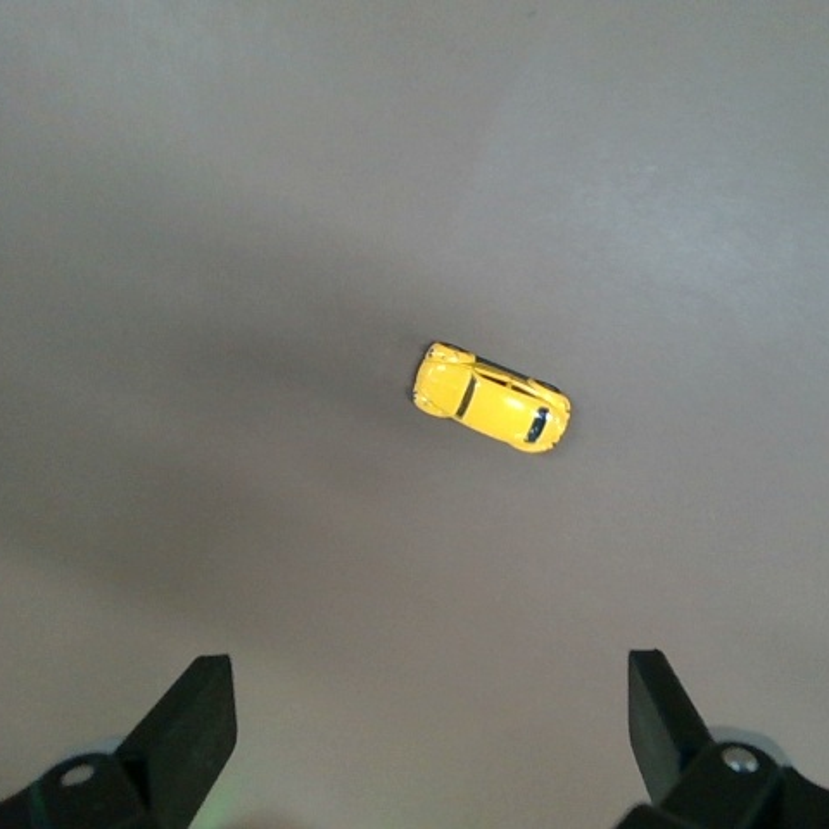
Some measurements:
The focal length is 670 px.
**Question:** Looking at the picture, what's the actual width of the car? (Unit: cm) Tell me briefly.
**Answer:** The car is roughly 4.3 cm across.

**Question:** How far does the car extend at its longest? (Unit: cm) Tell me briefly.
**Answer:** Based on the photo, the length of the car is estimated at 10.2 cm.

